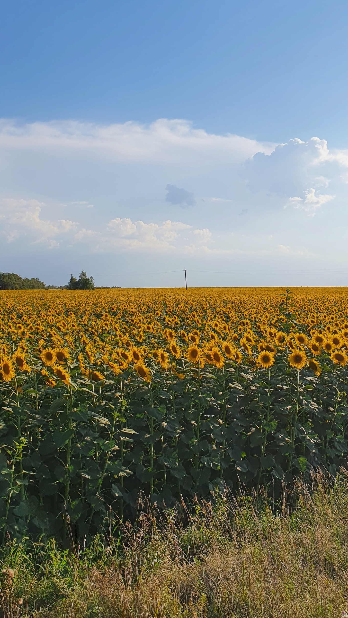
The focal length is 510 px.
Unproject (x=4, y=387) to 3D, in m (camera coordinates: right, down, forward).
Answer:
(-1.75, 0.81, 5.25)

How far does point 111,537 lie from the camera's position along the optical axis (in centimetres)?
474

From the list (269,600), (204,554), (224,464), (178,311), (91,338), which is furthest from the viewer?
(178,311)

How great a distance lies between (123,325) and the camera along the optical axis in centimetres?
1149

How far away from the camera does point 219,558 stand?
4.31m

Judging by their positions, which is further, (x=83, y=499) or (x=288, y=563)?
(x=83, y=499)

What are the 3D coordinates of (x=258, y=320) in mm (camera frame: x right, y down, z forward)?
(2046, 279, 12661)

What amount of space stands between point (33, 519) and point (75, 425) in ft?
2.94

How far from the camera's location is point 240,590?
3.92 m

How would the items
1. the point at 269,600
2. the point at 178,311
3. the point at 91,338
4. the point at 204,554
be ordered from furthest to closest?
the point at 178,311, the point at 91,338, the point at 204,554, the point at 269,600

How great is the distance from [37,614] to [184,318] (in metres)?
12.3

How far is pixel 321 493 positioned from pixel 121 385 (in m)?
2.43

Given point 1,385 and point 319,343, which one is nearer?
point 1,385

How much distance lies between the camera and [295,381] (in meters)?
6.61

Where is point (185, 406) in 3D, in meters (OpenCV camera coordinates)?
(0.13, 1.14, 6.06)

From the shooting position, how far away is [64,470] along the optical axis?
4885mm

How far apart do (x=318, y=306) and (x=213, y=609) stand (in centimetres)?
1778

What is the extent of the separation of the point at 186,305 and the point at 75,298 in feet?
44.5

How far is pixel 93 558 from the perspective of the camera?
4737 mm

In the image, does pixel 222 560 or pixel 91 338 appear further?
pixel 91 338

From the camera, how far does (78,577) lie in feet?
13.8

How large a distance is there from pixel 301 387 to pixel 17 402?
355 cm

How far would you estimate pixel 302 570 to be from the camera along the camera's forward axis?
13.8 feet
